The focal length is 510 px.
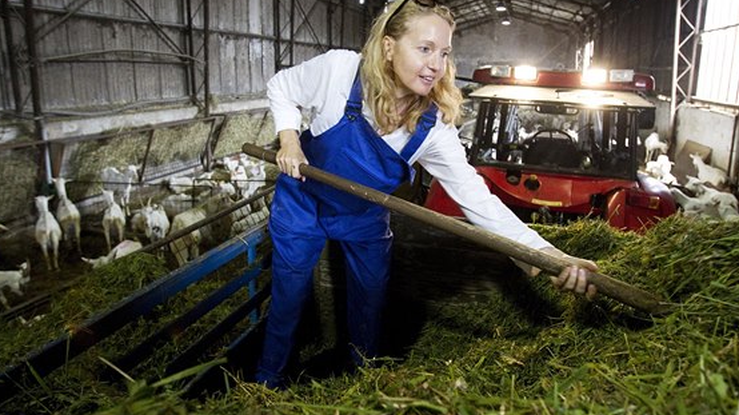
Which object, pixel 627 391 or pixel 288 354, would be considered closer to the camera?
pixel 627 391

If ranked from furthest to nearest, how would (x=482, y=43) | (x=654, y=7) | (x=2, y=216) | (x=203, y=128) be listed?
1. (x=482, y=43)
2. (x=654, y=7)
3. (x=203, y=128)
4. (x=2, y=216)

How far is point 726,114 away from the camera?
36.7 feet

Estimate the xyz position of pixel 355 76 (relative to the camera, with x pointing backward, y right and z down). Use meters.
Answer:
(-2.76, -0.07, -0.71)

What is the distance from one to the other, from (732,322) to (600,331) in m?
0.68

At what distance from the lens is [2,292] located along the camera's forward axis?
20.2ft

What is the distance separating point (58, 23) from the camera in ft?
31.6

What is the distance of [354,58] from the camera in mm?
2817

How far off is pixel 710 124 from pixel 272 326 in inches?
498

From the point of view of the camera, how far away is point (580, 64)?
105ft

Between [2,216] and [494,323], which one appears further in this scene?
[2,216]

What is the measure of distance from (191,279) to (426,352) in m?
1.57

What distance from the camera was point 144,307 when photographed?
8.51 ft

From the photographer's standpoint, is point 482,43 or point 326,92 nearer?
point 326,92

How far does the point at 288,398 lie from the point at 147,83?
11961 mm

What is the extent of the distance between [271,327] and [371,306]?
25.6 inches

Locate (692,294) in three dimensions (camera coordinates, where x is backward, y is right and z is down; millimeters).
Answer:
(-1969, 1266, 339)

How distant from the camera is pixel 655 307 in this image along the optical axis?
2069 mm

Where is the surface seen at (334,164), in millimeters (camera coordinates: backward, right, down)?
(-2847, -196, -239)

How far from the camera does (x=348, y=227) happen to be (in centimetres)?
307

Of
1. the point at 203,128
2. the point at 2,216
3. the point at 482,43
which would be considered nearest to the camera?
the point at 2,216

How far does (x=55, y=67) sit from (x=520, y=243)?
1029 centimetres

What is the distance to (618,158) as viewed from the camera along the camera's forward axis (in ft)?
16.3
